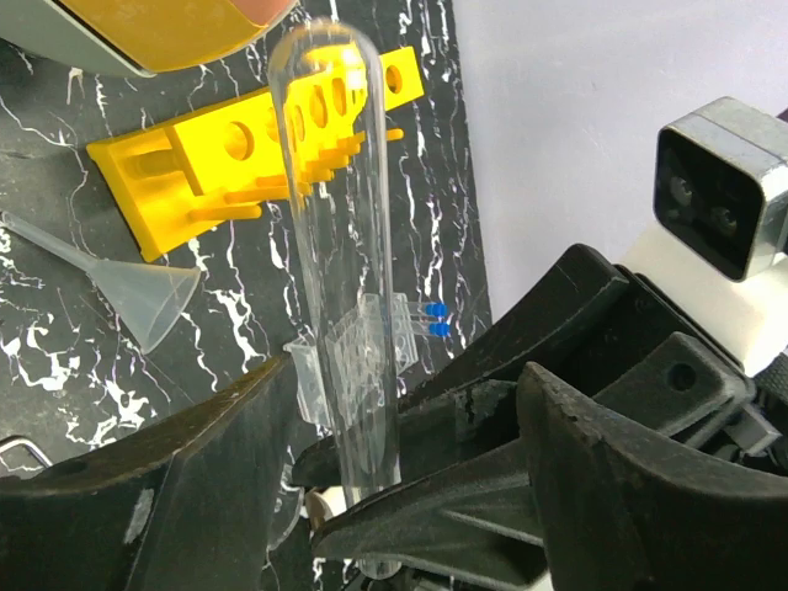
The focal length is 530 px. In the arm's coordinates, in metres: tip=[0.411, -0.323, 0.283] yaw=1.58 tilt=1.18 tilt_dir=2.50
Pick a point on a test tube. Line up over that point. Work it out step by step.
Test tube: at (337, 273)
Spot straight below the gripper: (26, 318)
Error right in the picture ≈ -0.043 m (as if seen from straight overhead; perspective puts the point's pixel right of the landing spot)
Error up in the picture ≈ 0.025 m
Picture right, in the arm's axes = (cos(yaw), sin(yaw)) = (cos(1.58), sin(1.58)) = (-0.009, 1.000)
Picture up, in the arm's axes = (-sin(yaw), cos(yaw)) = (-1.000, -0.009)
Move = error right · picture right + error up · picture up = -0.043 · (-0.009, 1.000) + 0.025 · (-1.000, -0.009) = (-0.025, -0.043) m
Target = tip + move = (0.411, -0.323) + (-0.025, -0.043) = (0.386, -0.366) m
Length of the move = √((-0.025)² + (-0.043)²) = 0.050 m
Lined up already (within 0.02 m)? 0.050 ≥ 0.02, so no
